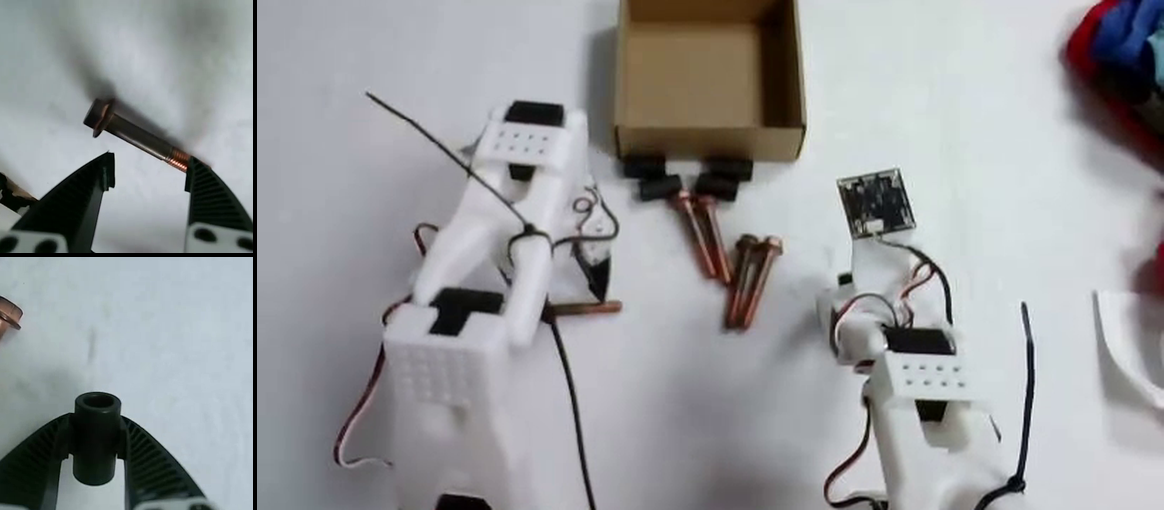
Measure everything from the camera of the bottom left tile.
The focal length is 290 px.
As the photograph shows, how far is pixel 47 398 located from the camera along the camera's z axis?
14.7cm

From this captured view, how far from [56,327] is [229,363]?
0.322ft

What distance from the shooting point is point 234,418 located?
16.3 cm

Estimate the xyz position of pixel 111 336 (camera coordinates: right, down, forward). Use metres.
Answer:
(-0.008, -0.026, 0.155)

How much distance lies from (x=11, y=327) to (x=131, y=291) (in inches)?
2.68

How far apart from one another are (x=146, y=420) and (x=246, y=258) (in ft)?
0.369

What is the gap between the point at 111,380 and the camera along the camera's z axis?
15.3 cm

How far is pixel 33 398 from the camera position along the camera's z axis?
0.145 m

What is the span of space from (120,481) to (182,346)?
80 mm

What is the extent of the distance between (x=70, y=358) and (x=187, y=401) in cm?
6.8

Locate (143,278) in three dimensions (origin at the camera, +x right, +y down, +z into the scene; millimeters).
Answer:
(10, -59, 162)

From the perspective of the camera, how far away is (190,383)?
0.161 metres

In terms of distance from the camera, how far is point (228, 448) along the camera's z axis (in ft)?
0.528

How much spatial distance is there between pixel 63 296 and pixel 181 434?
98 millimetres

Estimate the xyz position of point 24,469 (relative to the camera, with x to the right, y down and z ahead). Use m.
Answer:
(-0.034, 0.028, 0.093)

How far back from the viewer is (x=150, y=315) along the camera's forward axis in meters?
0.160

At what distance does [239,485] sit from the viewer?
0.160m

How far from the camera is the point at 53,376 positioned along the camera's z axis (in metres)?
0.148
